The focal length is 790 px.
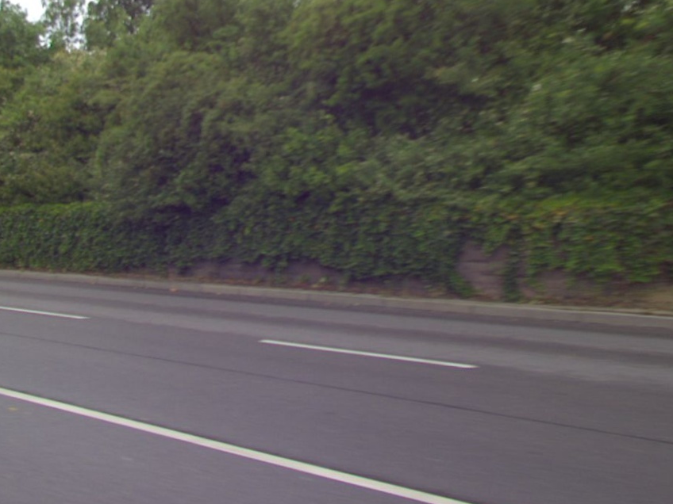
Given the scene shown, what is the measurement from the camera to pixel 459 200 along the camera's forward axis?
12.1 m

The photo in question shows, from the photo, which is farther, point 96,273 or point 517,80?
point 96,273

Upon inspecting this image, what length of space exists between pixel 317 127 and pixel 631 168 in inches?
197

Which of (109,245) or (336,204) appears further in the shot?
(109,245)

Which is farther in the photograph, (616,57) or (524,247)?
(616,57)

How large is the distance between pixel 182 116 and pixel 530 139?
6.73 metres

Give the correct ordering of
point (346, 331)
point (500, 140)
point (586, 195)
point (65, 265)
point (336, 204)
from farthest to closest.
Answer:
point (65, 265) → point (336, 204) → point (500, 140) → point (586, 195) → point (346, 331)

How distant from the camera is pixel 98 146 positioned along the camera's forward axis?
58.7 ft

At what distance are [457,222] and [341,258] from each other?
206cm

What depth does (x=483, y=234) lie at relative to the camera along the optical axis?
38.7ft

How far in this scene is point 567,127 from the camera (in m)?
11.6

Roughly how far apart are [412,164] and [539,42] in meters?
2.73

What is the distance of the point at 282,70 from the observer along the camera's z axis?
1566 cm

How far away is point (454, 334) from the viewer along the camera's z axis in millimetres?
9549

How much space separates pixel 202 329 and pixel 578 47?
777 centimetres

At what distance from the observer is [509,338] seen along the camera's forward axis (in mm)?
9260

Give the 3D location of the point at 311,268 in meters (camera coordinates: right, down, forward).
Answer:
(-0.44, 0.26, 13.46)

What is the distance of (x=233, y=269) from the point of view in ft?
47.1

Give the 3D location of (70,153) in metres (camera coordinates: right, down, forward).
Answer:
(-6.35, -2.27, 18.16)

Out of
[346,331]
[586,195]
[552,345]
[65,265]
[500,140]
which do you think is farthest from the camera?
[65,265]

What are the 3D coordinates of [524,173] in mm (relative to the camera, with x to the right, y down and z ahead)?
(2580, -1086, 11460)

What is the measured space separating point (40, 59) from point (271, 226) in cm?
1395

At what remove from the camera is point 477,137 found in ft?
41.9
